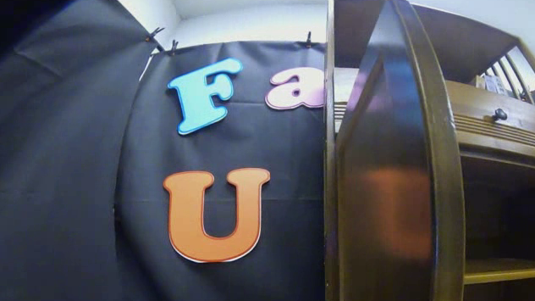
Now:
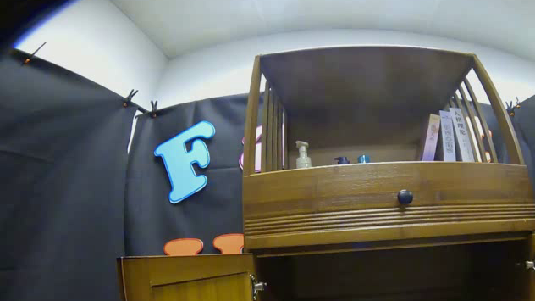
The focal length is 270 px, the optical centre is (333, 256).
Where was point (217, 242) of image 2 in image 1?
[231, 176]
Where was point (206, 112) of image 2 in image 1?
[234, 52]
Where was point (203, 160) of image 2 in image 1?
[225, 93]
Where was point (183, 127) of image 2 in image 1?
[205, 63]
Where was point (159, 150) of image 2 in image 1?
[174, 83]
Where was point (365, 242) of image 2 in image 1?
[467, 149]
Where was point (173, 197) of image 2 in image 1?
[183, 128]
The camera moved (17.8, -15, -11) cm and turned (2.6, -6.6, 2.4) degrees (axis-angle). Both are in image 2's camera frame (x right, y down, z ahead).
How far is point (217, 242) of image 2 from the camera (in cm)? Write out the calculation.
In image 1: (231, 176)
Lens distortion: too large to triangulate
Depth ≈ 83.7 cm
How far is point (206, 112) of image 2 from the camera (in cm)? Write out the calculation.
In image 1: (234, 52)
Lens distortion: too large to triangulate
Depth ≈ 83.1 cm
